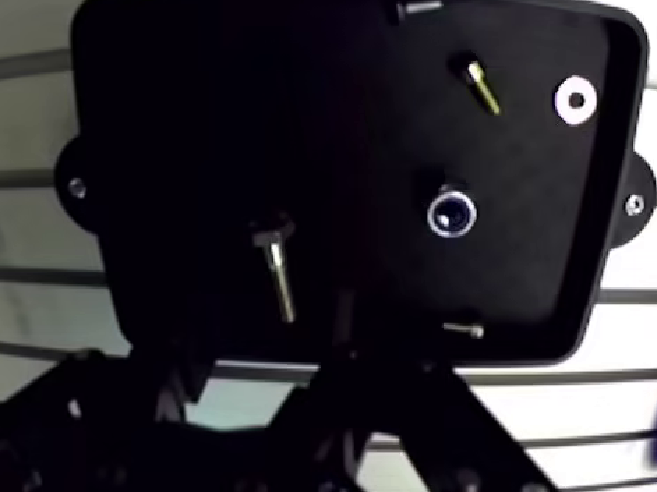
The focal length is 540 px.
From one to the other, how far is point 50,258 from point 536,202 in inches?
8.43

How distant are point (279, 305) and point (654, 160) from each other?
16.7cm

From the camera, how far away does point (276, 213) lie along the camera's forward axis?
7.92 inches

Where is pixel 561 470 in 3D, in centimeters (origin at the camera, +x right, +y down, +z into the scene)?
(13.7, 13.4, 27.6)

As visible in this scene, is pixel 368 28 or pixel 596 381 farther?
pixel 596 381

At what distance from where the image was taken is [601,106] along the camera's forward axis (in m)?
0.17

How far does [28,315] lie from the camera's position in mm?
245

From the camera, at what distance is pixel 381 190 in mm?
197

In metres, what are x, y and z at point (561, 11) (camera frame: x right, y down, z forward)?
(0.079, -0.083, 0.160)

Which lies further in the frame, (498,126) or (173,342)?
(498,126)

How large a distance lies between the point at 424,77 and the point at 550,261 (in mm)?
92

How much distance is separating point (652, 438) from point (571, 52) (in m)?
0.23

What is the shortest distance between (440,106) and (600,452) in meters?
0.23

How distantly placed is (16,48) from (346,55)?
13.5 cm

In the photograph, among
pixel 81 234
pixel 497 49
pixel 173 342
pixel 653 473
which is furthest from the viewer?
pixel 653 473

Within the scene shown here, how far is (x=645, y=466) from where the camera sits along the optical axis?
0.899 feet

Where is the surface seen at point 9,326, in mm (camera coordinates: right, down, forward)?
(-174, 42, 250)

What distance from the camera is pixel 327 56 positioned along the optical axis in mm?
175

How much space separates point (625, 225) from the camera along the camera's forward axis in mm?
189

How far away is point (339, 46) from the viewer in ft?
0.57

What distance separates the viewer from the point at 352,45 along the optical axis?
173mm

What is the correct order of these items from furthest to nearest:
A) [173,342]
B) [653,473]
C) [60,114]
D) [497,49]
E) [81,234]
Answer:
[653,473] → [81,234] → [60,114] → [497,49] → [173,342]

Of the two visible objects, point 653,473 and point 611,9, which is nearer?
point 611,9
